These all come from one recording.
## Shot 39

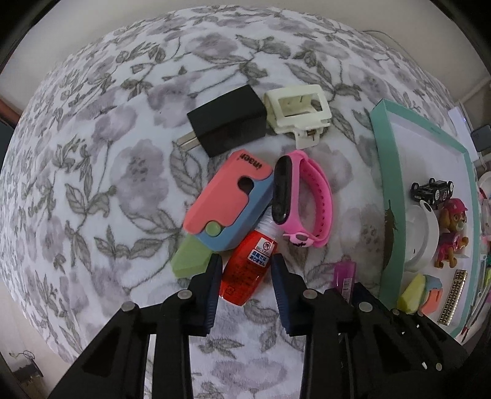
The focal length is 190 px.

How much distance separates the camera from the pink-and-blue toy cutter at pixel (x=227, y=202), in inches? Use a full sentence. The scene depth at the pink-and-blue toy cutter at pixel (x=227, y=202) is 5 in.
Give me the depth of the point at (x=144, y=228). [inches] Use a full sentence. Looking through the camera, the point at (x=144, y=228) is about 6 in away.
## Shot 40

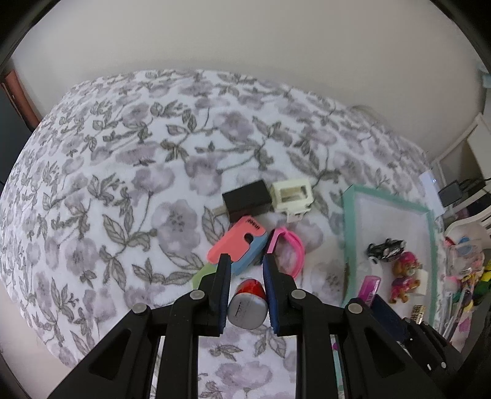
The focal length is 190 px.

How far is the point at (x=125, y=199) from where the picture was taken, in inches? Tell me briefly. The scene depth at the point at (x=125, y=199) is 9 in.
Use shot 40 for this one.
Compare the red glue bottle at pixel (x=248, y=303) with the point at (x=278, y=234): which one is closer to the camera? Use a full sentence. Between the red glue bottle at pixel (x=248, y=303) and the point at (x=278, y=234), the one more in the foreground is the red glue bottle at pixel (x=248, y=303).
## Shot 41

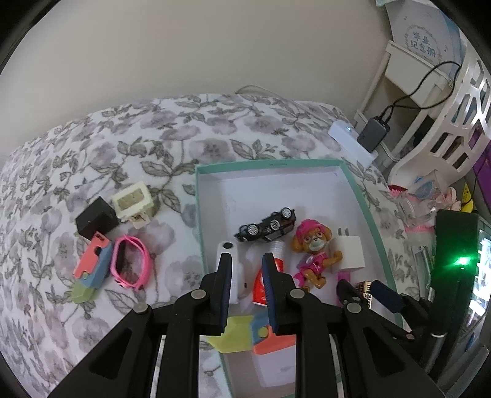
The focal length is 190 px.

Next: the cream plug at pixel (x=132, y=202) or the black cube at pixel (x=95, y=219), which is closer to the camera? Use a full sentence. Checking the cream plug at pixel (x=132, y=202) against the black cube at pixel (x=95, y=219), the one with less depth is the black cube.
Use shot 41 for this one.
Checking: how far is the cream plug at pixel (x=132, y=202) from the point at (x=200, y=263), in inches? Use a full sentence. A straight line from the cream plug at pixel (x=132, y=202) to the point at (x=200, y=263) would be 5 in long.
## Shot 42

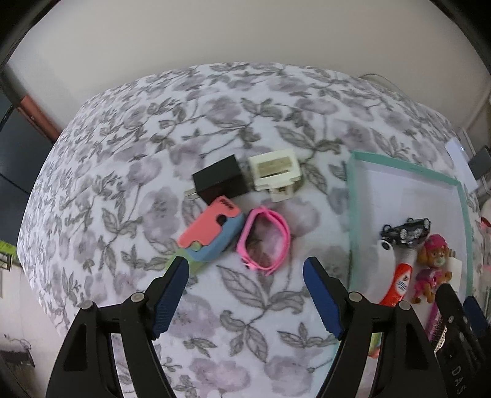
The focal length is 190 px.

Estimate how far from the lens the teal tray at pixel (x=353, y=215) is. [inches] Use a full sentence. The range from the camera to the teal tray at pixel (x=353, y=215) is 7 in.
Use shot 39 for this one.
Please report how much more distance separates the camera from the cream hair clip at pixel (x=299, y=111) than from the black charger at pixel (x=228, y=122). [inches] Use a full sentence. Along the depth axis, the cream hair clip at pixel (x=299, y=111) lies beyond the black charger at pixel (x=228, y=122) by 1 in.
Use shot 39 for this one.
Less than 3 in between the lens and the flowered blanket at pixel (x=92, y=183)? No.
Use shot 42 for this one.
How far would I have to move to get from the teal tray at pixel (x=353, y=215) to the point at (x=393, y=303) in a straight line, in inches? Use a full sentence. Between the teal tray at pixel (x=353, y=215) and the point at (x=393, y=303), the distance is 4 in.
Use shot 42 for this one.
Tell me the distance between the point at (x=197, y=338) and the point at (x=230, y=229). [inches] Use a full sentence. From the point at (x=197, y=338) to the point at (x=230, y=229) it is 5 in.
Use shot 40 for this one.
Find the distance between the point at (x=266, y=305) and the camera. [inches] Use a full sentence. The point at (x=266, y=305) lies at roughly 3 in from the camera.
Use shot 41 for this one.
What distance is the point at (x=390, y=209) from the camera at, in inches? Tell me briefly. The point at (x=390, y=209) is at a depth of 11 in.
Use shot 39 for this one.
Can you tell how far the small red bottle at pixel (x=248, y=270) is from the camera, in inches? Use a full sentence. The small red bottle at pixel (x=248, y=270) has a depth from the camera of 5 in.
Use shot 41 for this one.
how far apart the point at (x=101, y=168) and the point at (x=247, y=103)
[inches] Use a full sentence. Between the point at (x=101, y=168) and the point at (x=247, y=103), the distance is 13 in.
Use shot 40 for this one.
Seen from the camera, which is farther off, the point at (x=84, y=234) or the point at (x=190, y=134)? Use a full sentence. Given the point at (x=84, y=234) and the point at (x=190, y=134), the farther one from the lens is the point at (x=190, y=134).
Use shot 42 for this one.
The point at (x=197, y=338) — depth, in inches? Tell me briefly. The point at (x=197, y=338) sits 6 in from the camera.
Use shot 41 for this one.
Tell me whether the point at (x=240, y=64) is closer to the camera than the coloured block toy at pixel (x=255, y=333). No.
